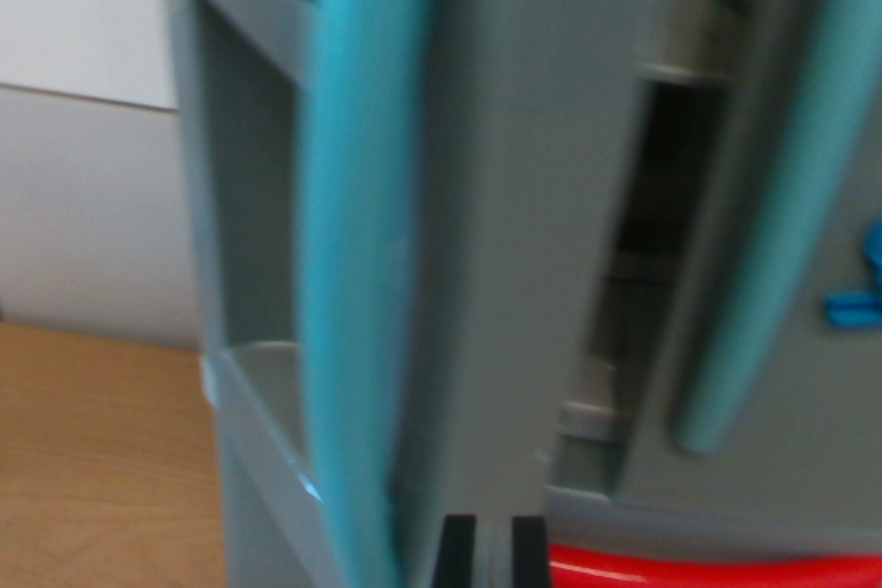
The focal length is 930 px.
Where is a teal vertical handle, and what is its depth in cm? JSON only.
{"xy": [359, 106], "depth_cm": 17.5}
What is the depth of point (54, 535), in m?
0.544
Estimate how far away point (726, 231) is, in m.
0.307
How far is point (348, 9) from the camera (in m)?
0.166
